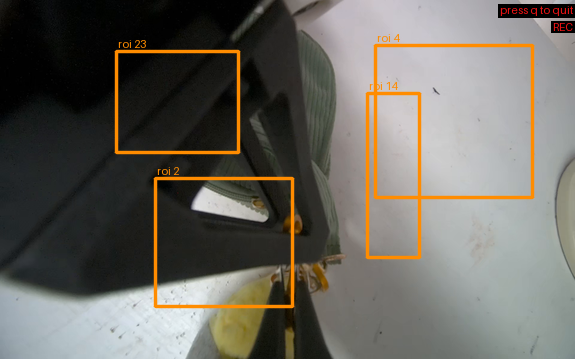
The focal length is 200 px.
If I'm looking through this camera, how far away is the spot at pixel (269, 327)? approx. 6.7 centimeters
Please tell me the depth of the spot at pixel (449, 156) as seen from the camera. approx. 22.1 centimeters
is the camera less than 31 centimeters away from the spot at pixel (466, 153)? yep
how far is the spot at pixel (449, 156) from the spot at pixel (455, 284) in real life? approx. 12.3 centimeters
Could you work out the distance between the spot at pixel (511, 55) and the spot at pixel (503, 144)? approx. 13.0 centimeters
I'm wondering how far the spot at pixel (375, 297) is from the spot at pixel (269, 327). approx. 14.7 centimeters
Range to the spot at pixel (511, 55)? approx. 27.5 centimeters
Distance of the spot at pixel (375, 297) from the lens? approx. 17.7 centimeters
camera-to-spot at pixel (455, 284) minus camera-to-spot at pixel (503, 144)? approx. -4.6 centimeters
